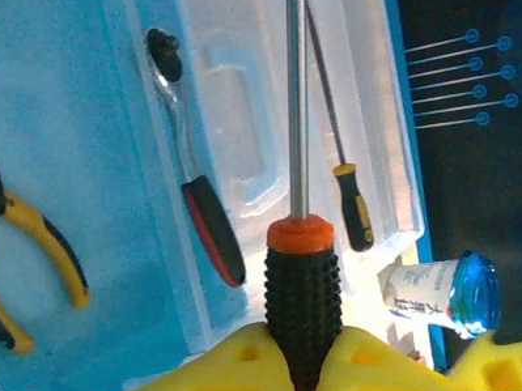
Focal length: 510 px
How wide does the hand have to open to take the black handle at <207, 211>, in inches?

About 0.7 in.

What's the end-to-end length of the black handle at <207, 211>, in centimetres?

Around 6.5 cm, longest side.

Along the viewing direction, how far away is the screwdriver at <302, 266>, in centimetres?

I'd say 8.1 cm.

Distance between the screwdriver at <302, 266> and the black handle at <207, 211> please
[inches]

Around 8.1 in, point to point.

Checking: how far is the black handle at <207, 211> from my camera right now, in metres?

I'd say 0.281 m.

